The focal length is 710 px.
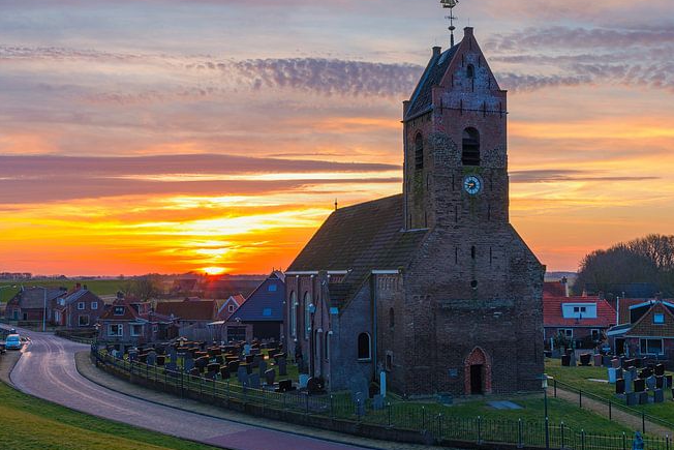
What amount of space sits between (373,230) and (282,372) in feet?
41.6

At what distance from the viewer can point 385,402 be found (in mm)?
40364

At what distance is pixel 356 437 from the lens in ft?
115

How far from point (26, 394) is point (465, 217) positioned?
97.3ft

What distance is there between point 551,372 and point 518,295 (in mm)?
12172

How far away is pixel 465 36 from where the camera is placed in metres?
44.4

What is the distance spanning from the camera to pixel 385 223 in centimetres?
5219

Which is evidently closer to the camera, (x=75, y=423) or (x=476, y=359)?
(x=75, y=423)

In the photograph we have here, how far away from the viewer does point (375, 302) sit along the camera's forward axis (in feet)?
153

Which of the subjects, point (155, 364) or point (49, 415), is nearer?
point (49, 415)

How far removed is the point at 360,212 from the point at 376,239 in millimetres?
9757

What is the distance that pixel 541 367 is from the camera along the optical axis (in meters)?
44.0

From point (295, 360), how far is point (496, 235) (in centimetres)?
2487

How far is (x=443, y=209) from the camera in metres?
43.2

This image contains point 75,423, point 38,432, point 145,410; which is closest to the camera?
point 38,432

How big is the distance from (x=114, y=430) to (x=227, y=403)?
31.6 ft

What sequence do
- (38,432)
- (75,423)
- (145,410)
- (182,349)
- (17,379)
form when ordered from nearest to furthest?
(38,432) → (75,423) → (145,410) → (17,379) → (182,349)

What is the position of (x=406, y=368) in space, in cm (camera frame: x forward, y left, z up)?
(4163, -405, -837)

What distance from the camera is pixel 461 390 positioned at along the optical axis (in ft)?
138

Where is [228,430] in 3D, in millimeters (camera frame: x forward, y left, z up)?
(35638, 5445, -10376)

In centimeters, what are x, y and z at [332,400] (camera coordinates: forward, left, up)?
(3845, 25, -950)

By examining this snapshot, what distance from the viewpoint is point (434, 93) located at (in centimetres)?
4350

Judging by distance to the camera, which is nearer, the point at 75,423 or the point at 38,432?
the point at 38,432
